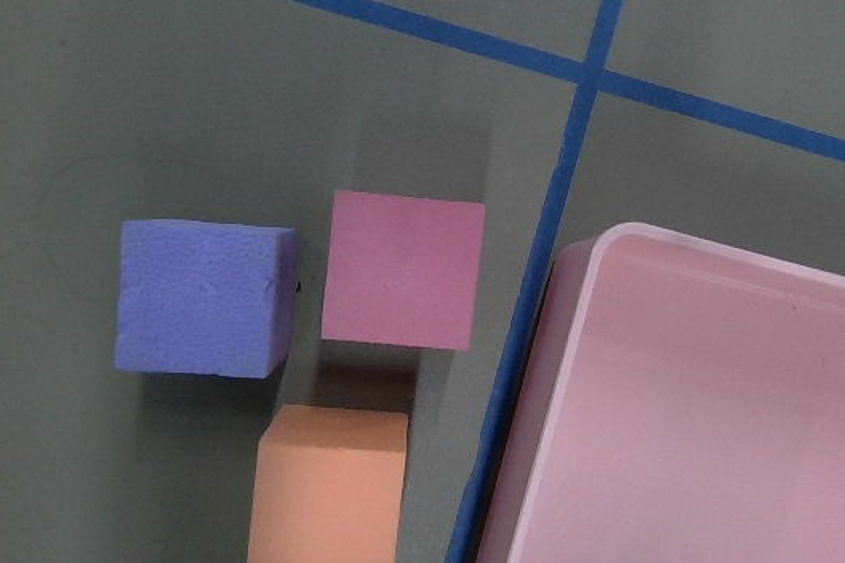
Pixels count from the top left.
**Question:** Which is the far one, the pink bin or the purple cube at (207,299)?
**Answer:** pink bin

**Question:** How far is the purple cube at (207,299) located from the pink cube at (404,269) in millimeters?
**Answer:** 77

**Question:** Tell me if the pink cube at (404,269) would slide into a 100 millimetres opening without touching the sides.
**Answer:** Yes.

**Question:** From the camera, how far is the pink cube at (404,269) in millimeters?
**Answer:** 294

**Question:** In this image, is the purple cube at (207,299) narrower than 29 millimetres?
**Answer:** No.

